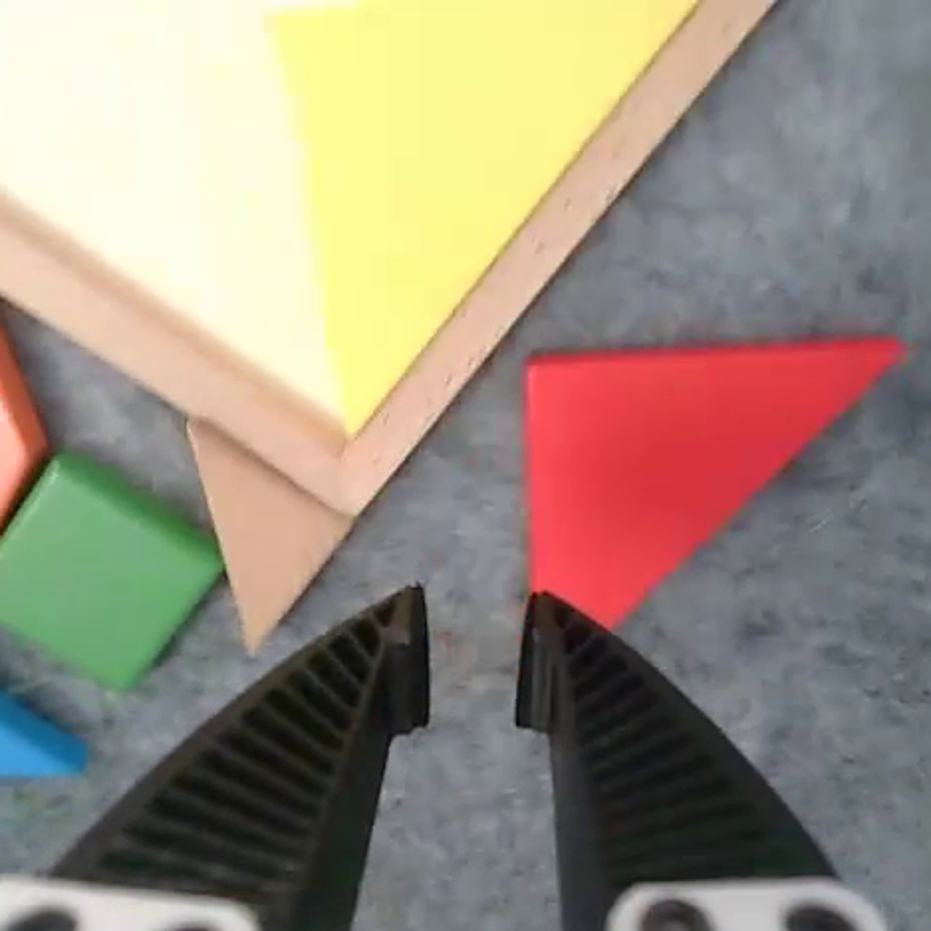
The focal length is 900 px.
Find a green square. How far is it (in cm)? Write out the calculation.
Location: (94, 568)
Edges: (13, 520), (179, 628)
Size in the image = √((179 − 13)² + (628 − 520)²) = 198 px
Actual size ≈ 3.6 cm
Distance = focal length × actual size / size in the image = 900 × 3.6 / 198 = 16.4 cm
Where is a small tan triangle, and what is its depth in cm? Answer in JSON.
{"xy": [257, 546], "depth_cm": 16.8}
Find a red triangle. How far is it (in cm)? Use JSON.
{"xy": [664, 457], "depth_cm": 16.7}
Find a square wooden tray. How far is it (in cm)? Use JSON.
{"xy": [505, 278], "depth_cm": 15.3}
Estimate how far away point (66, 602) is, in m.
0.171
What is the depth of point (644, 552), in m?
0.174
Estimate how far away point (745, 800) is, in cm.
8.8
